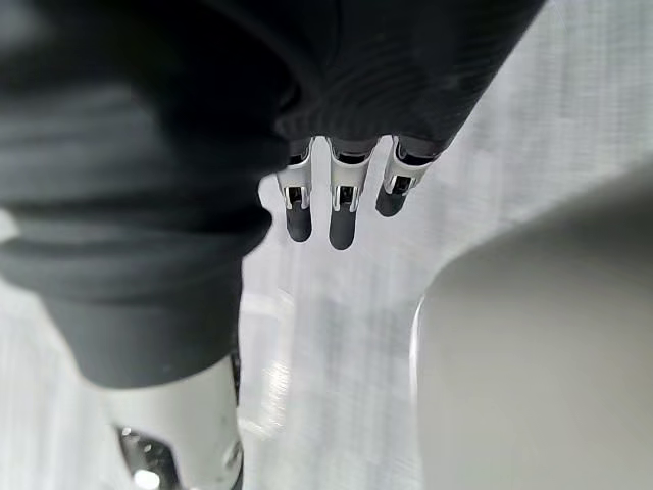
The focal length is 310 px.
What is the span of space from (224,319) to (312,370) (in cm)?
55.9

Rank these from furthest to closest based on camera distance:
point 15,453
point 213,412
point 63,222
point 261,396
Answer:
point 15,453 > point 261,396 > point 213,412 > point 63,222

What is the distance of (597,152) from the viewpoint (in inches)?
17.68

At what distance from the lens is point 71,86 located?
3.6 cm

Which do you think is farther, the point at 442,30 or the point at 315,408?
the point at 315,408

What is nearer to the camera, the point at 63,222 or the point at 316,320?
the point at 63,222

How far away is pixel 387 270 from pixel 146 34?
531mm

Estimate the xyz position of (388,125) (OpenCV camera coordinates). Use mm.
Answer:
(18, -34, 81)

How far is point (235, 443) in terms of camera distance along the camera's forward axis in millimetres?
73

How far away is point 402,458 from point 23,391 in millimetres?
1056

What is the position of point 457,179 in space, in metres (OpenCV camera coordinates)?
(0.233, -0.128, 0.516)

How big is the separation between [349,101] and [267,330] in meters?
0.602

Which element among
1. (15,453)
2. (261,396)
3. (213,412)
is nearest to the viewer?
(213,412)

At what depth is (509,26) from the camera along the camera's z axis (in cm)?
5.7

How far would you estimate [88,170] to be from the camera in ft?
0.137

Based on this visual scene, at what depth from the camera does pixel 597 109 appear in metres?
0.454

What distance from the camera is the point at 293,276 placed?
619mm

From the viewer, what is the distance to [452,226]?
0.511m

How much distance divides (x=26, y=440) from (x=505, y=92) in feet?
4.693

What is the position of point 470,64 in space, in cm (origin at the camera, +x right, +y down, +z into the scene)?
(3.1, -3.9, 6.3)

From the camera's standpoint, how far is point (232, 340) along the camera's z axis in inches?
2.67

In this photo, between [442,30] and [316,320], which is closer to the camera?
[442,30]

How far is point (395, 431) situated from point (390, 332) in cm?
16.2
